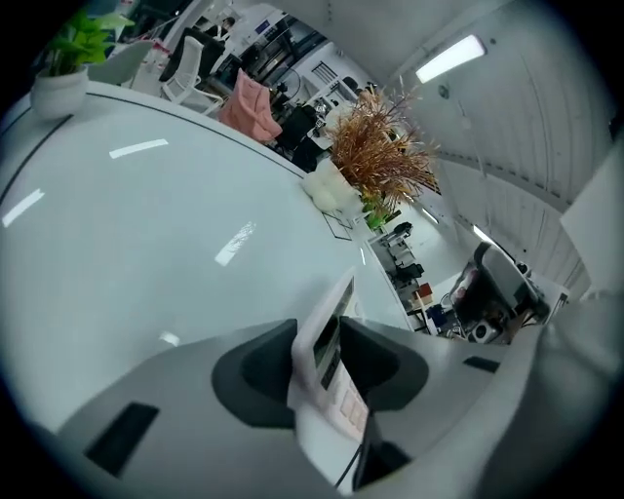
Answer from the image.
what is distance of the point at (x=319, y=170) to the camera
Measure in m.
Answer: about 0.265 m
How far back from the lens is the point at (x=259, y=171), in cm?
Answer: about 19.8 cm
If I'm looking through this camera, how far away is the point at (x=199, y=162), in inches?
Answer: about 4.6 in
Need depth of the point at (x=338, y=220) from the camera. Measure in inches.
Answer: about 14.3 in
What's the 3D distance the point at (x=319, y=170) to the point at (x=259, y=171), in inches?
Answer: about 4.7 in
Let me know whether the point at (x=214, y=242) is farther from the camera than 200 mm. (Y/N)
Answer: N
